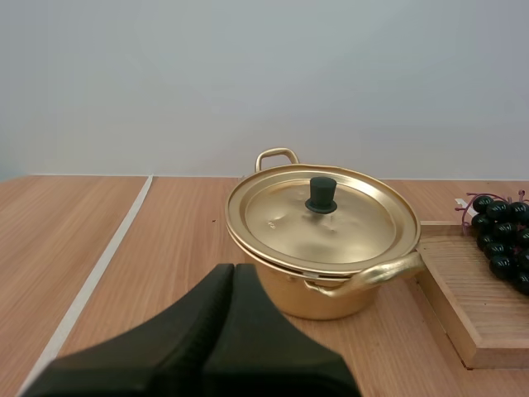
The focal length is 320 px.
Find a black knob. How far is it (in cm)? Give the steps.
Location: (320, 203)
Endpoints: (321, 177), (321, 213)
Apparent size = 213 − 177 = 36 px
Real size ≈ 3.1 cm
Depth = focal length × real size ÷ apparent size = 320 × 3.1 ÷ 36 = 27.6 cm
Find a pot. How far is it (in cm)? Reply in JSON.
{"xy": [327, 233], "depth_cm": 25.8}
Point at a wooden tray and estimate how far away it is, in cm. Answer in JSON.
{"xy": [482, 313], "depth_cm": 27.3}
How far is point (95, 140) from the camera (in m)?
0.46
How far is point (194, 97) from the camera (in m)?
0.43
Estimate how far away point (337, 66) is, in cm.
41.5
